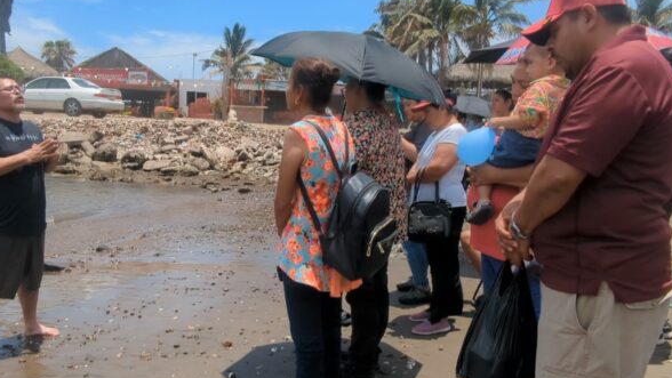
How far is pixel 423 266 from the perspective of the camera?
544cm

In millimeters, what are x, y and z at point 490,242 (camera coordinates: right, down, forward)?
(866, 302, 3469)

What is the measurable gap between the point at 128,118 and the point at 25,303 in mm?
24881

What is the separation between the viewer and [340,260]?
2853 mm

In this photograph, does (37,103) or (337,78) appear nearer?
(337,78)

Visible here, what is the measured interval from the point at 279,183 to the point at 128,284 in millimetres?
3997

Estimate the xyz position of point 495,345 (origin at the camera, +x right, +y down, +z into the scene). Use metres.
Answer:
(0.66, 0.65, 2.54)

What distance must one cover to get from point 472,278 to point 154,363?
139 inches

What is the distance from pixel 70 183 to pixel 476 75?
896 inches

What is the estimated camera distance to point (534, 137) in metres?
3.22

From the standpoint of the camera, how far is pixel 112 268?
7144mm

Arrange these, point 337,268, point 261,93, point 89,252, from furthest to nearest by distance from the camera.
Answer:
1. point 261,93
2. point 89,252
3. point 337,268

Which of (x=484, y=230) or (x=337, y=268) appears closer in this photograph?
(x=337, y=268)

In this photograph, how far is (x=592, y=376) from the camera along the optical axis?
1959mm

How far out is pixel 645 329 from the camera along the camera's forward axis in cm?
200

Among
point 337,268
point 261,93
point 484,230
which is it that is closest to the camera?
point 337,268

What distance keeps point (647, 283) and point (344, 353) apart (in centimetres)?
257

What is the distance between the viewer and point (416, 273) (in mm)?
5512

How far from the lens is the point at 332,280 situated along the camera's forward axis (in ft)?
9.67

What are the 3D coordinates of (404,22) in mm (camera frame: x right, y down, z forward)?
(3851, -9474, 35524)

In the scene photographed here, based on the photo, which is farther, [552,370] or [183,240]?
[183,240]

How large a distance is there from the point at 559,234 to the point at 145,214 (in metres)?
11.2

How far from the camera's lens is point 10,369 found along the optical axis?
4.08 m
